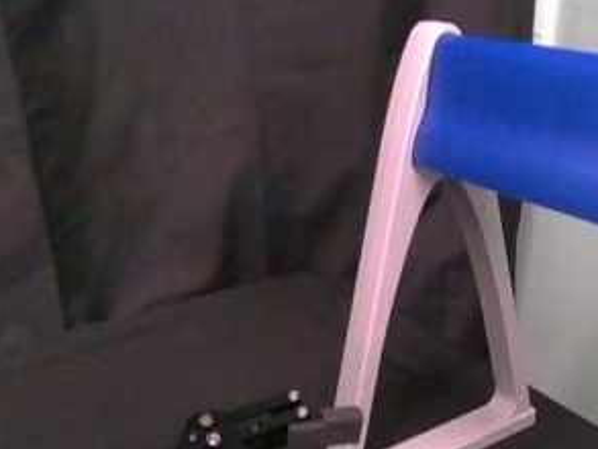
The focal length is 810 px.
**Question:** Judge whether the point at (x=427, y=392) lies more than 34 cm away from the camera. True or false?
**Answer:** True.

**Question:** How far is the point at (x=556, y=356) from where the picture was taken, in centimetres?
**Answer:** The point at (x=556, y=356) sits about 102.7 cm away.

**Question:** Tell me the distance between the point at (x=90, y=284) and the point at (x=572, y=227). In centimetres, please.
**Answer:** Best guess: 54.8 cm.

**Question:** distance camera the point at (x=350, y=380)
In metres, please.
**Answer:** 0.472 m or so.

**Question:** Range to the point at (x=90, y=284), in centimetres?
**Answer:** Close to 75.2 cm.

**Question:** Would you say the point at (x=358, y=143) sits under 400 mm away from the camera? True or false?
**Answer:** False.

